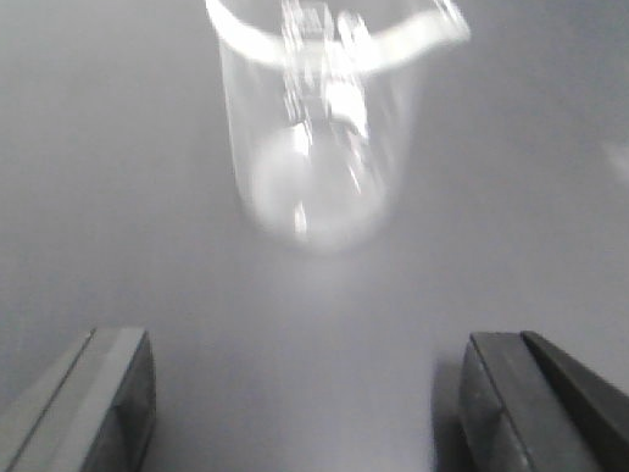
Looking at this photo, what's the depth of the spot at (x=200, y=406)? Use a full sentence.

Measured from the camera, the spot at (x=200, y=406) is 13.2 centimeters away.

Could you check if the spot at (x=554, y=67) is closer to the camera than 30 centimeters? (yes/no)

Yes.

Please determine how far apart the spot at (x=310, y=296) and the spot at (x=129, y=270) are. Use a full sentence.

The spot at (x=310, y=296) and the spot at (x=129, y=270) are 4.6 centimeters apart.

